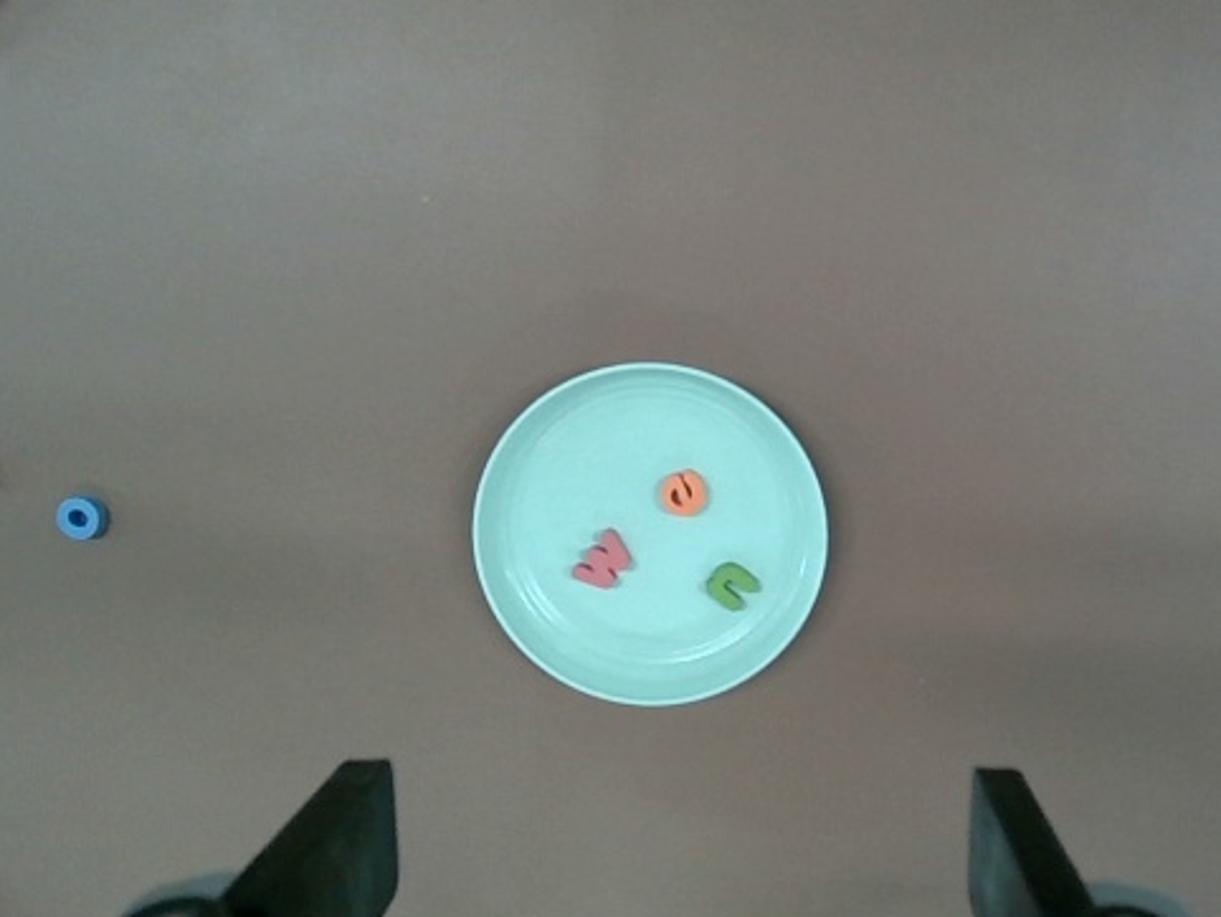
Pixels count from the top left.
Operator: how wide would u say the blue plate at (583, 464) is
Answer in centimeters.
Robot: 19.6 centimeters
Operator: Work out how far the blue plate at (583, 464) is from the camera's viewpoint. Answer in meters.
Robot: 0.558 meters
